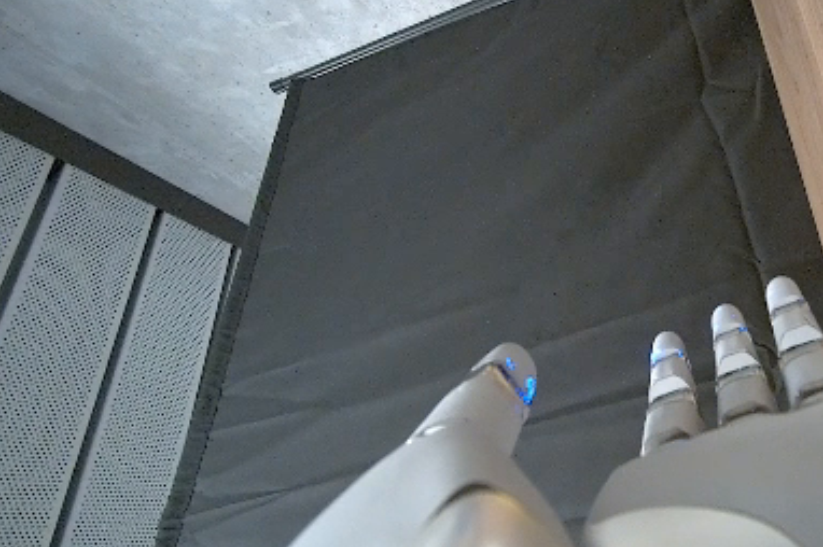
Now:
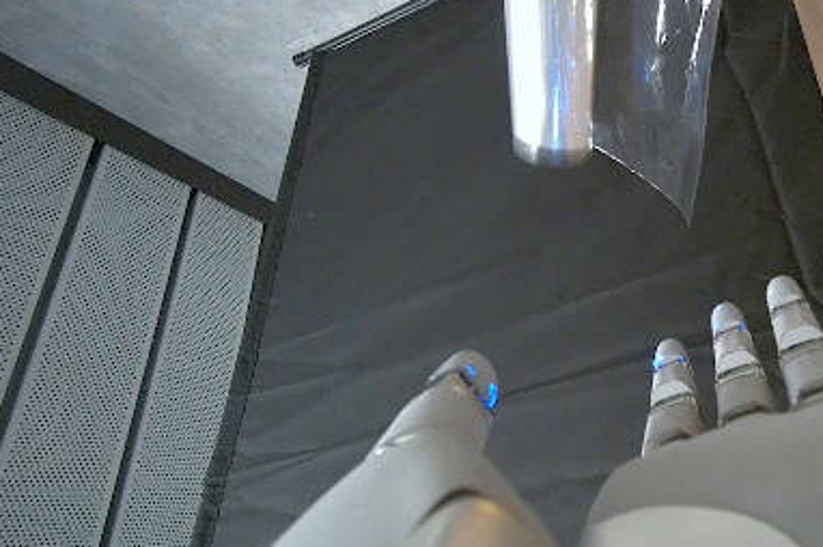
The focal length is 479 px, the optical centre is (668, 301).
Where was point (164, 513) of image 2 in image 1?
out of view
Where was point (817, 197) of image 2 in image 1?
[788, 244]
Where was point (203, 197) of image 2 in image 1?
[169, 217]
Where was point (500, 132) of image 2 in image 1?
[481, 167]
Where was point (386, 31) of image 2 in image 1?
[368, 62]
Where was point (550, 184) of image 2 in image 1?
[531, 221]
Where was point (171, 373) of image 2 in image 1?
[125, 400]
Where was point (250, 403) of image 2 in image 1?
[213, 441]
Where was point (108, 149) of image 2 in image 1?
[69, 168]
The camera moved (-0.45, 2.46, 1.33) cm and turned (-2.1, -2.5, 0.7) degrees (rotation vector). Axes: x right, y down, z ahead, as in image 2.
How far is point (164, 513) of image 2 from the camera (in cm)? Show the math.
Match in image 1: out of view, so can't triangulate
Depth by eye ≈ 112.5 cm
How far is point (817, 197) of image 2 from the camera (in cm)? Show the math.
Match in image 1: (788, 244)
Lens distortion: small, but non-square pixels can throw off triangulation
Depth by eye ≈ 55.3 cm
